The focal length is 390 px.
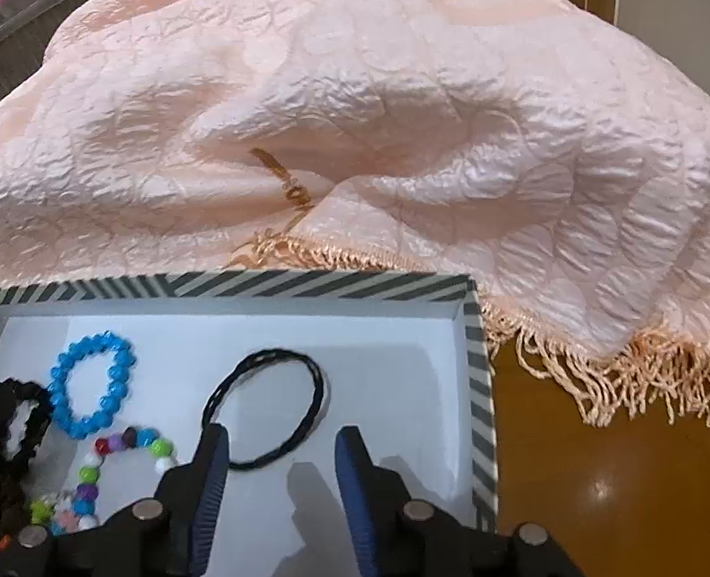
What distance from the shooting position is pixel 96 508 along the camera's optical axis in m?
0.137

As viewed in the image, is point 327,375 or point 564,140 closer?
point 564,140

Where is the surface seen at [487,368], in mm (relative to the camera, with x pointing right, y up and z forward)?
(52, -29, 141)

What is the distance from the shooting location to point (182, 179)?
0.654 ft

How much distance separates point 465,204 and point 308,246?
3.45 inches

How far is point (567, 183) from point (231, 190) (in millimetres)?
173

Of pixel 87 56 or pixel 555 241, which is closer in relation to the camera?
pixel 555 241

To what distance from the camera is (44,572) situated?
3.9cm

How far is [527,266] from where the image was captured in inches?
7.48

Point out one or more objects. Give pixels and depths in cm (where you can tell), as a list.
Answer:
- thin black hair tie [266,407]
- striped-rim tray [480,385]: 14.6 cm
- crumpled pink fringed cloth [358,125]: 16.7 cm
- round brown table [643,512]

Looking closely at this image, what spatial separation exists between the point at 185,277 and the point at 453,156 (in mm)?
138

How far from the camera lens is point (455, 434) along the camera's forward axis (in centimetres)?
16.1

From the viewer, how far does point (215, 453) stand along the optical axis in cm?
9.4

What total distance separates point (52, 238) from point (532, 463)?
0.322 metres

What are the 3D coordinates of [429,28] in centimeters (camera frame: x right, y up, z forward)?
(4.2, 12.5, 15.4)

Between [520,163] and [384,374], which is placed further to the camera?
[384,374]

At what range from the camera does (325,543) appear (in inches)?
5.31

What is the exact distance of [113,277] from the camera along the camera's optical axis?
0.175m
